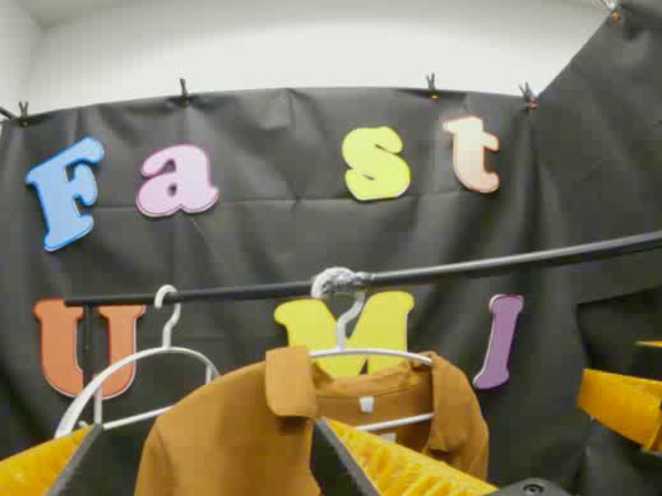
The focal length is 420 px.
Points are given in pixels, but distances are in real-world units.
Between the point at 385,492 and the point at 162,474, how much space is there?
0.878ft

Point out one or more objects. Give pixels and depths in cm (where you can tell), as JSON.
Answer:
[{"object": "black rail", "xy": [482, 265], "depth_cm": 34.7}, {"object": "white hanger", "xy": [367, 350]}, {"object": "empty hanger", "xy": [132, 376]}]

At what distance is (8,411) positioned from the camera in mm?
734

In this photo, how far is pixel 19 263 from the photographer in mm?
833

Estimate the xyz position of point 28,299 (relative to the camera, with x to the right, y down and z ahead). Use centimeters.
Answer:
(-75.4, 15.2, 81.9)

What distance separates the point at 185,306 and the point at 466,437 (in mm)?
708

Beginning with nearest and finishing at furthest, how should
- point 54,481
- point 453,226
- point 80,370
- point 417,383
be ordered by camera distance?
point 54,481
point 417,383
point 80,370
point 453,226

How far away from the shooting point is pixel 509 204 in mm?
1025

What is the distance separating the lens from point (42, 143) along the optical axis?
0.95m

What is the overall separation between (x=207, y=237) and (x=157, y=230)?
132 millimetres

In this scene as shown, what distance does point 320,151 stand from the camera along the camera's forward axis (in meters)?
1.04

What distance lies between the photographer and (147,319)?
2.844 ft

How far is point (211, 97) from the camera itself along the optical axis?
106.7cm

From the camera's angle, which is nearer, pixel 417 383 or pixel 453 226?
pixel 417 383

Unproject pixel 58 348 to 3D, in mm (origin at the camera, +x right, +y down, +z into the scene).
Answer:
(-641, 285, 794)

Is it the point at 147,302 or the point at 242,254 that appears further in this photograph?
the point at 242,254

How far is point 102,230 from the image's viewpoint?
3.003 feet

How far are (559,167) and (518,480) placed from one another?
3.138 feet
